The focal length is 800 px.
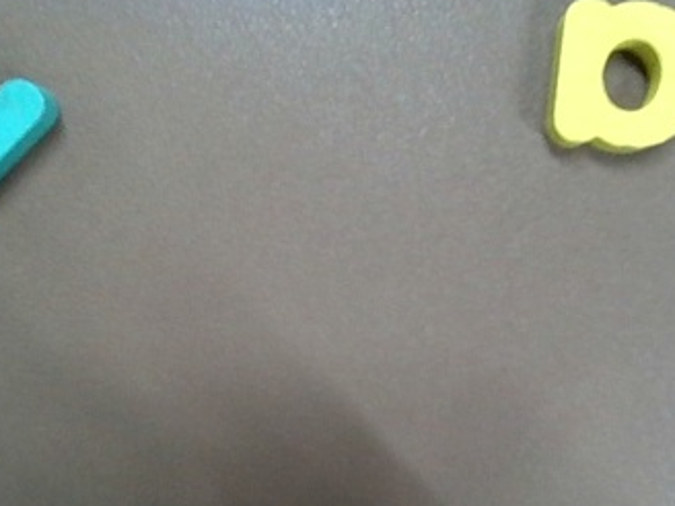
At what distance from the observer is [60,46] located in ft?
0.482

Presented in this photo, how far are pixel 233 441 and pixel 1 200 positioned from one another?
6.1 cm

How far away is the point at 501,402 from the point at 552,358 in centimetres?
1.3

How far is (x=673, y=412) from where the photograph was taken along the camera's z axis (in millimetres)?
148

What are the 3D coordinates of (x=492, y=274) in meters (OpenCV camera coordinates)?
(0.029, 0.004, 0.147)

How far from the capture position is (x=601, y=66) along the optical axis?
0.140 m

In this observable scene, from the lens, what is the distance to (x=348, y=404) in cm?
14.8

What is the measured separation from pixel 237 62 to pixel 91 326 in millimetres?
55

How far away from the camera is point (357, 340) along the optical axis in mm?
147

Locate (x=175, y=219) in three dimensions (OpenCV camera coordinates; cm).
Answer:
(-3.0, -0.6, 14.7)

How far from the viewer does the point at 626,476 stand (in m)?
0.148

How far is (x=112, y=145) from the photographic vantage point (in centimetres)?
14.7

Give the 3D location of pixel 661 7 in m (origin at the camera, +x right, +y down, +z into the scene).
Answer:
(0.058, -0.044, 0.147)

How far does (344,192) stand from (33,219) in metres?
0.057

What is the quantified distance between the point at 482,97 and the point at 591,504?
0.079 m

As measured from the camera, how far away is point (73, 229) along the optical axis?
147 mm

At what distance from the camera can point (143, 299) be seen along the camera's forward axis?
147mm

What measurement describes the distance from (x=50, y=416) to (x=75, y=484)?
0.54 inches
